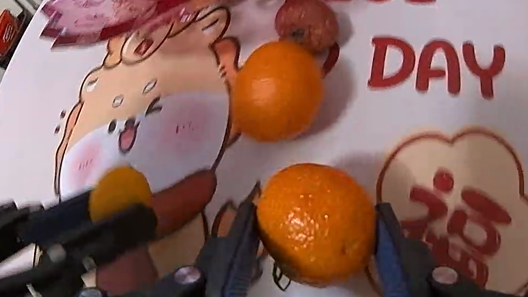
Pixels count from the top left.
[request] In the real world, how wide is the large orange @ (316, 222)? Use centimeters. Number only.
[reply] 3.8
